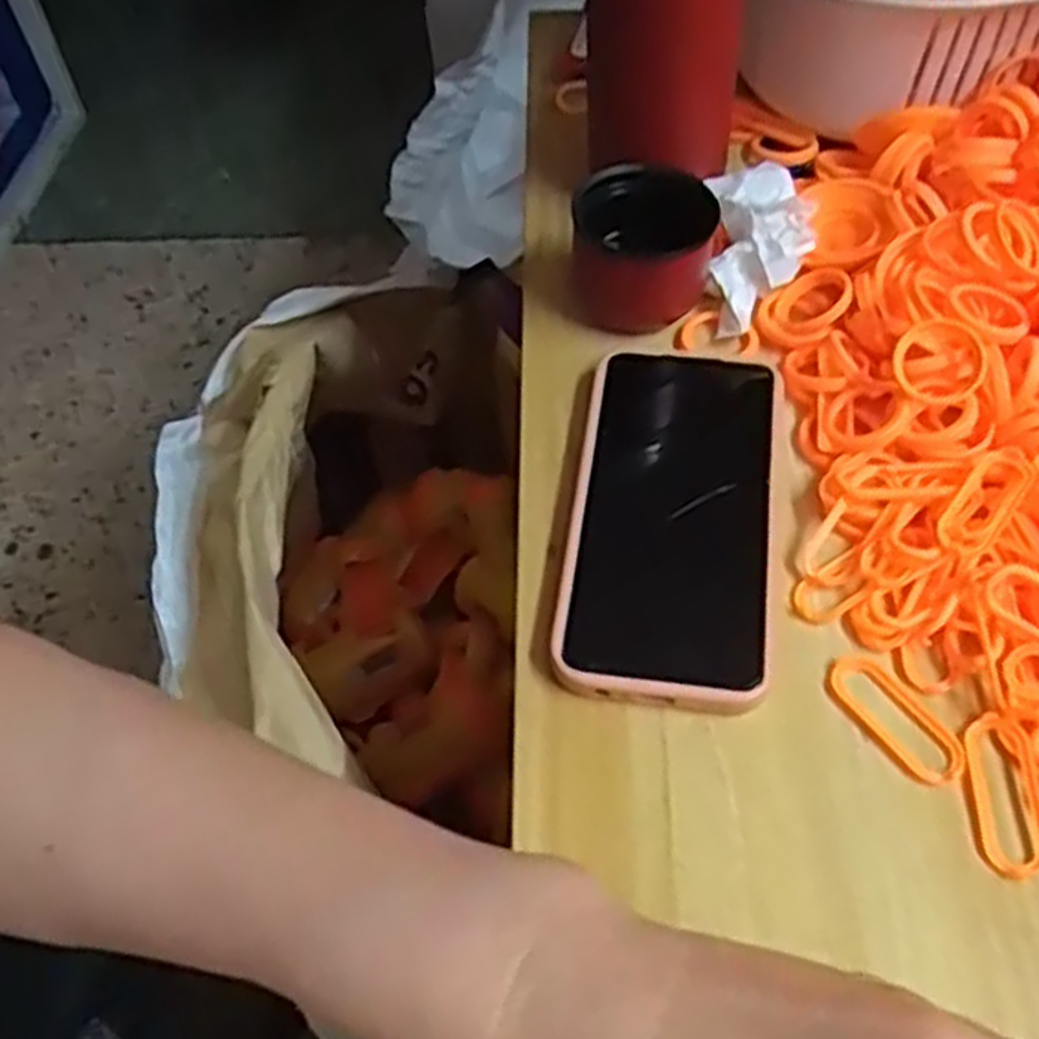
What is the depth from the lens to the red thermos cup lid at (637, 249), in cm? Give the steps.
Edge pixels: (639, 164), (639, 335)
Actual size across the line of sight ≈ 7.8 cm
Apparent size = 335 - 164 = 171 px
Focal length ≈ 1080 px
Depth = focal length · actual size / apparent size = 1080 · 7.8 / 171 = 49.3 cm
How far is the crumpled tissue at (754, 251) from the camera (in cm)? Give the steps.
Edge pixels: (728, 174), (747, 331)
Actual size across the line of sight ≈ 7.4 cm
Apparent size = √((747 - 728)² + (331 - 174)²) = 158 px
Depth = focal length · actual size / apparent size = 1080 · 7.4 / 158 = 50.6 cm
